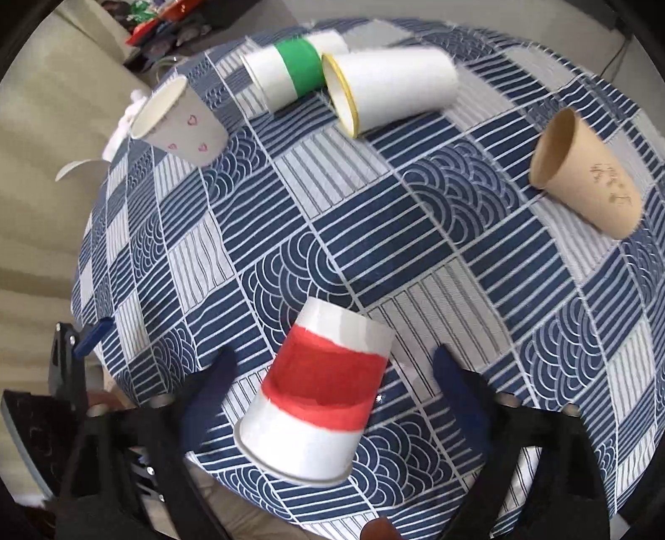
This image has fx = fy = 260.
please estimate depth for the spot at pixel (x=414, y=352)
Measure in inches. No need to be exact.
approx. 6 inches
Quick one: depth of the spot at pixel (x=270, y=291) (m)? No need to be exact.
approx. 0.19 metres
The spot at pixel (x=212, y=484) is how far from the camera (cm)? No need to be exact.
approx. 17 centimetres
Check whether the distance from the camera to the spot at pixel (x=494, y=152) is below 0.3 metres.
yes
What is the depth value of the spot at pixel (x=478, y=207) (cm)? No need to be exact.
approx. 15 centimetres
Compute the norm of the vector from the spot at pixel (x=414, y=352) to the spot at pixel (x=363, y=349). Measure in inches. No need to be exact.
approx. 2 inches
